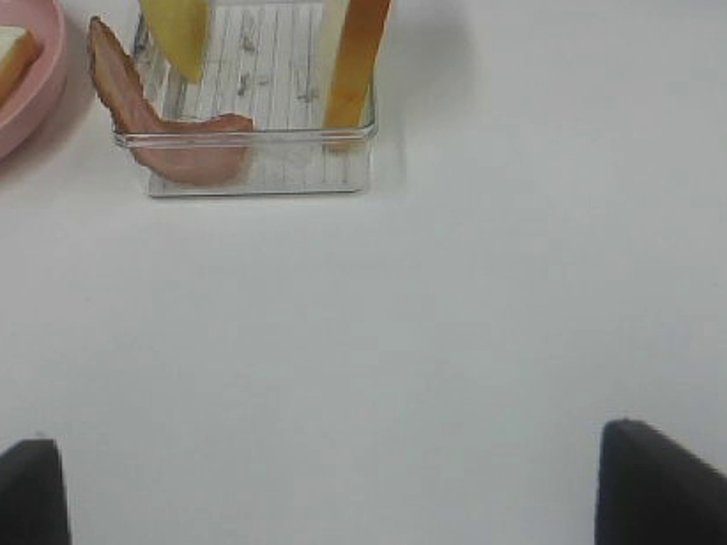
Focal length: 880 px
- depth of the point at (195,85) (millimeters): 529
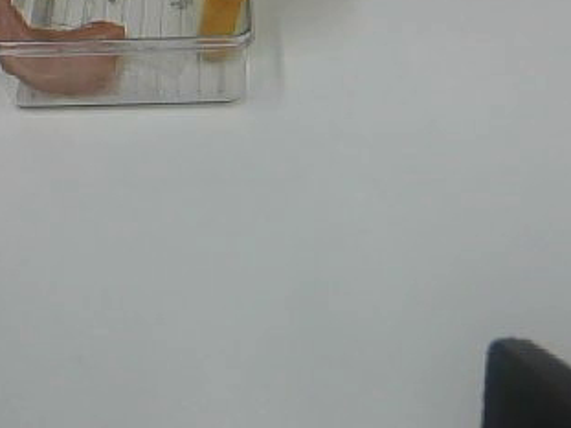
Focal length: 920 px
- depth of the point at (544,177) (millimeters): 445
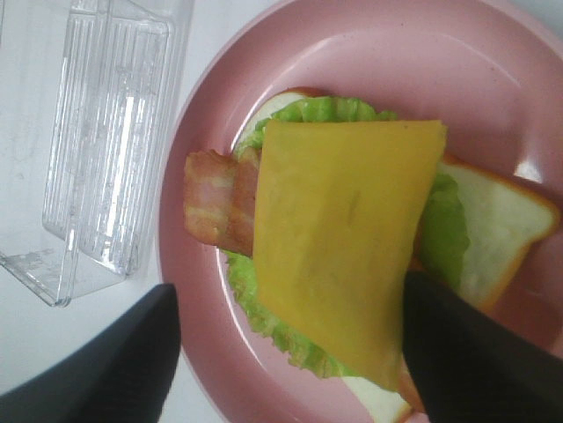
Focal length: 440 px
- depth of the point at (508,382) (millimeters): 70
